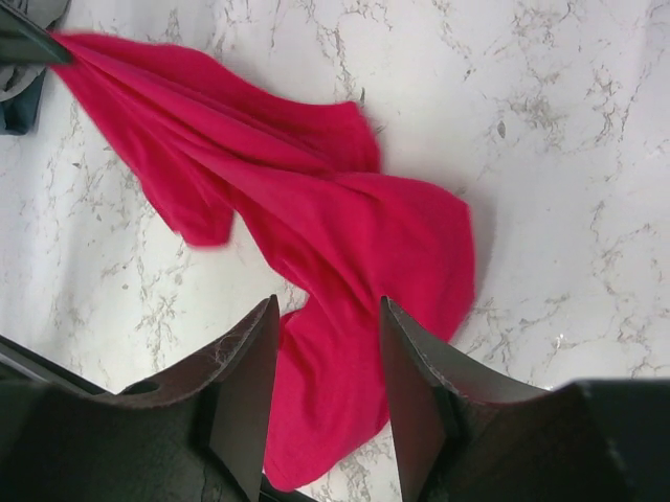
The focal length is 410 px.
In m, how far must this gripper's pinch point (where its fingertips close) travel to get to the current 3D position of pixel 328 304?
0.205

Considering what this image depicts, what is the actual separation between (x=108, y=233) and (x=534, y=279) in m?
0.498

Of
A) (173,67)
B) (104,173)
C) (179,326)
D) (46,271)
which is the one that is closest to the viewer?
(173,67)

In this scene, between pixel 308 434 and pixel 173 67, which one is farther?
pixel 173 67

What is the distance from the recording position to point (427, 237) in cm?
31.3

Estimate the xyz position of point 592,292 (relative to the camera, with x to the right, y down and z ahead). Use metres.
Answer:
(0.187, 0.029, 0.293)

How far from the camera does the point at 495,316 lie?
32.1cm

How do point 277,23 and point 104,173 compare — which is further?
point 104,173

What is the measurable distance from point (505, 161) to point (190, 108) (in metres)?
0.275

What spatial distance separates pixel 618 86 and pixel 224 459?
13.62 inches

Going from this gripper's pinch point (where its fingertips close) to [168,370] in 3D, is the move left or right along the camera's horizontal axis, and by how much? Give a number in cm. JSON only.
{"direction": "left", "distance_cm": 3.3}

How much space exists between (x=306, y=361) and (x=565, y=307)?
0.699 feet

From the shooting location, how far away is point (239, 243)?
1.423 ft

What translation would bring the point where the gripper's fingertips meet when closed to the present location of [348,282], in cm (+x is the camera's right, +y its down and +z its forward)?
(1.4, 0.5, 19.8)

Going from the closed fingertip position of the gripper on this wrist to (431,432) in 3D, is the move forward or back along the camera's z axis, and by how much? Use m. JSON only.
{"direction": "back", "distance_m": 0.077}

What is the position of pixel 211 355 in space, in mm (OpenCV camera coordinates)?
(-28, 24, 93)

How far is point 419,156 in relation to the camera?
35.1 cm

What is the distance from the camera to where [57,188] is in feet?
1.906

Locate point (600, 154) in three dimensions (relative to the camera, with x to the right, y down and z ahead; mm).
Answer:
(193, -70, 292)

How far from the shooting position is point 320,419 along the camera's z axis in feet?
1.170

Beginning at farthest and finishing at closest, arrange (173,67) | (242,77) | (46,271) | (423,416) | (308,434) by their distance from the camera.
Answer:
(46,271), (242,77), (173,67), (308,434), (423,416)

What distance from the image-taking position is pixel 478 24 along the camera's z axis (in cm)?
33.1

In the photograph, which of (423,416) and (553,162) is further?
(553,162)

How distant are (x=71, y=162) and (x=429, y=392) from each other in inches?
25.32

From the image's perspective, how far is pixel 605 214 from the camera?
0.290 meters

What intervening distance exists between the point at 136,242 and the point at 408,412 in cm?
48.7

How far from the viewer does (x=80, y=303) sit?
553 millimetres
